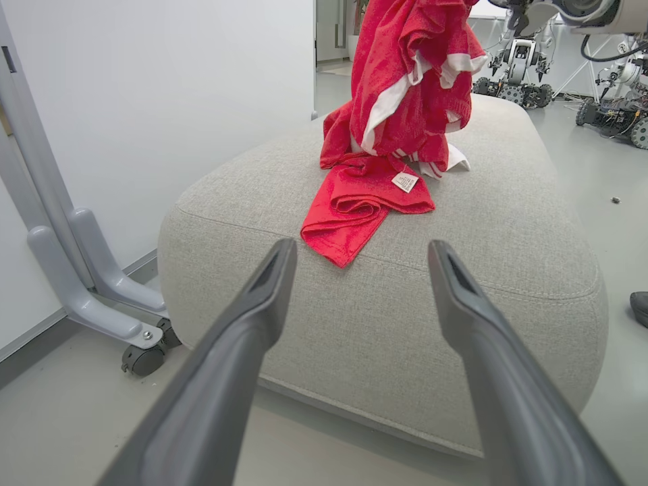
Prompt: Can you tell how far the point at [335, 124] is from the camera?
[a] 19.8 cm
[b] 41.0 cm
Response: b

Prompt: If you measured straight from the point at [126, 69] to the point at [58, 238] with a ruler, what would you get?
[a] 58.3 cm
[b] 103.7 cm
[c] 18.4 cm
[d] 32.8 cm
Response: d

Prompt: If I'm looking through this camera, how far away is the point at [619, 118]?
[a] 48.1 cm
[b] 103.2 cm
[c] 221.1 cm
[d] 473.7 cm
Response: c

Prompt: I want to know how far the point at [619, 118] is from the point at [84, 173].
[a] 319.1 cm
[b] 1054.0 cm
[c] 579.9 cm
Response: a

Prompt: camera distance: the point at [488, 363] less than the point at [126, 69]?
[a] No
[b] Yes
Response: b

Prompt: The point at [84, 173] — depth?
[a] 40.3 cm
[b] 60.1 cm
Response: b

Prompt: From this vantage point, how far off is the point at [532, 159]?
[a] 90.5 cm
[b] 49.9 cm
Response: b

Prompt: I'd like the distance from the camera to the point at [58, 238].
[a] 37.3 cm
[b] 147.0 cm
[c] 93.1 cm
[d] 59.0 cm
Response: d

